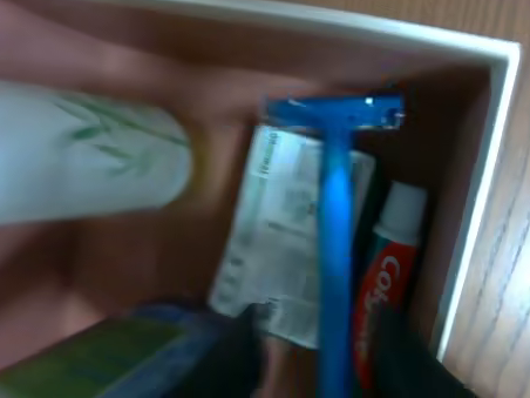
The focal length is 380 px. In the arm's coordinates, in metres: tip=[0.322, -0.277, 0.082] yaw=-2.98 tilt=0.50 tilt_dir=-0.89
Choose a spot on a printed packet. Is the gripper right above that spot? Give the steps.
Printed packet: pixel (277, 240)
Going straight down, the gripper lands at: (356, 255)
Gap right in the picture: about -0.029 m
Gap up in the picture: about 0.010 m
Picture right, in the arm's axes = (cos(yaw), sin(yaw)) = (cos(-2.98), sin(-2.98)) = (-0.987, -0.161)
Picture up, in the arm's axes = (-sin(yaw), cos(yaw)) = (0.161, -0.987)
Move = gap right * picture right + gap up * picture up = -0.029 * (-0.987, -0.161) + 0.010 * (0.161, -0.987) = (0.030, -0.005) m
Target = tip + move = (0.322, -0.277) + (0.030, -0.005) = (0.352, -0.282) m
Length of the move = sqrt(0.030^2 + (-0.005)^2) = 0.030 m
Lined up (within 0.02 m)? 0.030 >= 0.02, so no
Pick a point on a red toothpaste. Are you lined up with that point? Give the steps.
Red toothpaste: pixel (388, 285)
Going straight down, the gripper lands at: (356, 255)
Gap right in the picture: about 0.018 m
Gap up in the picture: about -0.004 m
Picture right, in the arm's axes = (cos(yaw), sin(yaw)) = (cos(-2.98), sin(-2.98)) = (-0.987, -0.161)
Picture up, in the arm's axes = (-sin(yaw), cos(yaw)) = (0.161, -0.987)
Move = gap right * picture right + gap up * picture up = 0.018 * (-0.987, -0.161) + (-0.004) * (0.161, -0.987) = (-0.018, 0.001) m
Target = tip + move = (0.322, -0.277) + (-0.018, 0.001) = (0.304, -0.276) m
Length of the move = sqrt((-0.018)^2 + 0.001^2) = 0.018 m
Lined up (within 0.02 m)? 0.018 < 0.02, so yes
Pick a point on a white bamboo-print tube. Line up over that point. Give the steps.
White bamboo-print tube: pixel (49, 152)
Going straight down, the gripper lands at: (356, 255)
Gap right in the picture: about -0.082 m
Gap up in the picture: about 0.043 m
Picture right, in the arm's axes = (cos(yaw), sin(yaw)) = (cos(-2.98), sin(-2.98)) = (-0.987, -0.161)
Picture up, in the arm's axes = (-sin(yaw), cos(yaw)) = (0.161, -0.987)
Move = gap right * picture right + gap up * picture up = -0.082 * (-0.987, -0.161) + 0.043 * (0.161, -0.987) = (0.088, -0.029) m
Target = tip + move = (0.322, -0.277) + (0.088, -0.029) = (0.410, -0.306) m
Length of the move = sqrt(0.088^2 + (-0.029)^2) = 0.093 m
Already lined up (within 0.02 m)? 0.093 >= 0.02, so no
